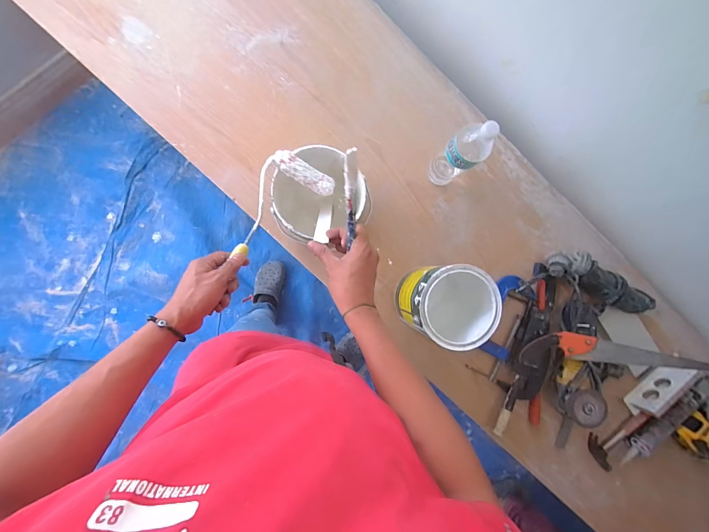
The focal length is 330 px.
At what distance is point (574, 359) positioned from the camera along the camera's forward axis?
0.79 metres

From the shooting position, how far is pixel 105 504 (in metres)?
0.18

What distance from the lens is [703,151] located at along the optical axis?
0.95 meters

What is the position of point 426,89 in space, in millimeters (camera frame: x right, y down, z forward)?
(180, -442, 816)

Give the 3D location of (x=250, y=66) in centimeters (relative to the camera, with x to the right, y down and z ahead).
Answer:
(-25.0, -48.1, 78.6)

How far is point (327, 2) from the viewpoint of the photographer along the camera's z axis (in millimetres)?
794

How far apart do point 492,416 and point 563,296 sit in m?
0.37

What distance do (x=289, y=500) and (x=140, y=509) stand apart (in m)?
0.09

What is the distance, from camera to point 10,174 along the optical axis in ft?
4.17

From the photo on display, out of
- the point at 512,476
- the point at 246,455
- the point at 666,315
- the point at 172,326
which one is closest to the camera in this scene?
the point at 246,455

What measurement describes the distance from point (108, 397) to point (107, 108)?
4.751 ft

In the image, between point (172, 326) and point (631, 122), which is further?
point (631, 122)

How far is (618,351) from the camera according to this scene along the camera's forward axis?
764 millimetres

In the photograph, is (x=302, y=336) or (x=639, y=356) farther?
(x=302, y=336)

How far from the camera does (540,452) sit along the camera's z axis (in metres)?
0.87

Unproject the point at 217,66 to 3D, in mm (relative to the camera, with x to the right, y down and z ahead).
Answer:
(-326, -476, 778)

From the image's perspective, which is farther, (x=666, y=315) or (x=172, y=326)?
(x=666, y=315)

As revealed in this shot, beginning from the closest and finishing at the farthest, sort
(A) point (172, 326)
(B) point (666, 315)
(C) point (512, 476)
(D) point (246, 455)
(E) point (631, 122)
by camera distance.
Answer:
(D) point (246, 455) < (A) point (172, 326) < (B) point (666, 315) < (E) point (631, 122) < (C) point (512, 476)

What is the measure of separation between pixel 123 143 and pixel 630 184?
6.459ft

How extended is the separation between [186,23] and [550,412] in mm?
1323

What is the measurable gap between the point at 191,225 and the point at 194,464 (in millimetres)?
1286

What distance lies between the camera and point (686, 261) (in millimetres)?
1001

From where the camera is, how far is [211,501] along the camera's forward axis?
0.20 metres
